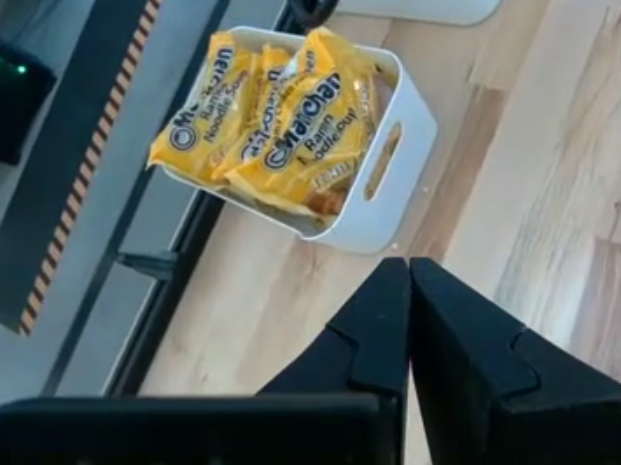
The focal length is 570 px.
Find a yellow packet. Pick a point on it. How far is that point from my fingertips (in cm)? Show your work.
Where the fingertips would meet: pixel (404, 284), depth ≈ 11.0 cm
Yellow packet: pixel (203, 128), depth ≈ 44.0 cm
Ahead = object depth - fingertip depth = 44.0 - 11.0 = 33.0 cm
Right of the fingertips ≈ -12.5 cm
Down from the fingertips ≈ -6.3 cm
Total distance = √(ahead² + right² + down²) = √(33.0² + (-12.5)² + (-6.3)²) = 35.8 cm
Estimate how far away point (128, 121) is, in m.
2.065
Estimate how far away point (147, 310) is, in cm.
52.9
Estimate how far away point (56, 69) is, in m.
2.442
